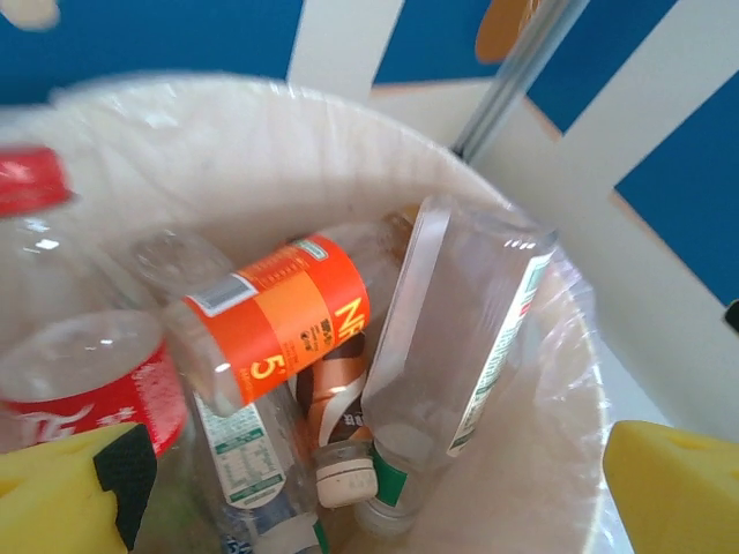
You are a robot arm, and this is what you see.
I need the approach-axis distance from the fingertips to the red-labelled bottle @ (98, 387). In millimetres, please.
65
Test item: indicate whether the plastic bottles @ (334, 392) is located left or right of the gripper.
left
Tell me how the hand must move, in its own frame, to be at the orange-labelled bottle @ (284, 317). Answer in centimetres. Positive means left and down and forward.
[4.1, 3.3, 10.6]
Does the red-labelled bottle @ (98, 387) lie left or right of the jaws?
left
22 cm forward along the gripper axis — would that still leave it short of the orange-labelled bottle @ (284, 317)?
Nope.
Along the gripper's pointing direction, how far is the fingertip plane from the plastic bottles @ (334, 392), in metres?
0.135
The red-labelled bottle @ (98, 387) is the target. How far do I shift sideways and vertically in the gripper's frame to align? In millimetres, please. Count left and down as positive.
[105, 40]
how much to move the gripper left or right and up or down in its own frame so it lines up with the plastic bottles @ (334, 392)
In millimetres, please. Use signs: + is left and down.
[23, 100]
